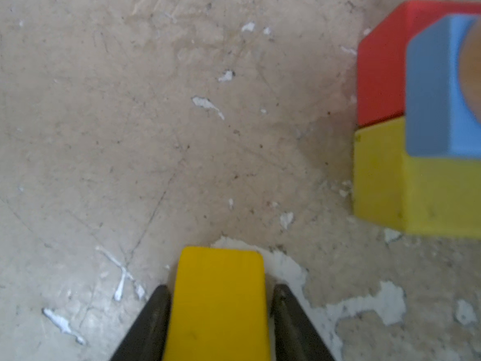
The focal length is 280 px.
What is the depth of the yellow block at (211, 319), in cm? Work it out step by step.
Physical size ≈ 2.9 cm
Edge pixels: (170, 319), (267, 319)
Size in the image = 267 - 170 = 97 px
Depth = focal length × physical size / size in the image = 280 × 2.9 / 97 = 8.4 cm
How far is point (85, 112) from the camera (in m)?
0.104
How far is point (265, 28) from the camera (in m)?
0.107
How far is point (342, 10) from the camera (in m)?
0.108
